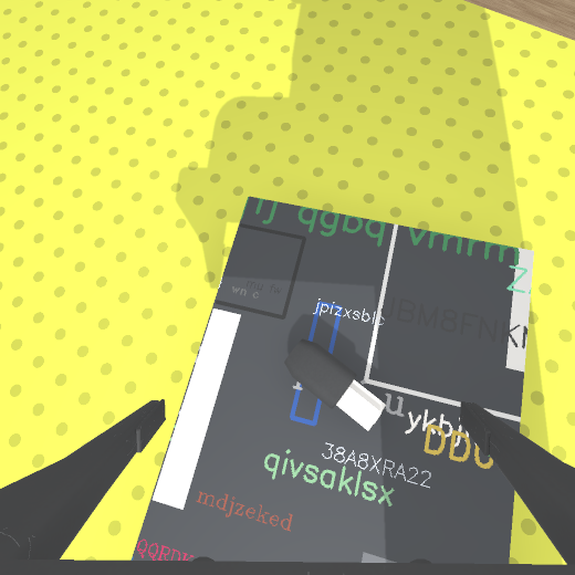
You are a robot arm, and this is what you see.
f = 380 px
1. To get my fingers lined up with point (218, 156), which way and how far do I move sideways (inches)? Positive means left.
+2.3
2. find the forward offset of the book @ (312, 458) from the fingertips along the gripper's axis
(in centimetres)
0.7
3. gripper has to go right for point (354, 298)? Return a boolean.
true
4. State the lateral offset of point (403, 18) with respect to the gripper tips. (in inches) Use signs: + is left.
-2.4
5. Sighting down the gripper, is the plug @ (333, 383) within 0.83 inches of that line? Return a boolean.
true
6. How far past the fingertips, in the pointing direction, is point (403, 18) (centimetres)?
13.9
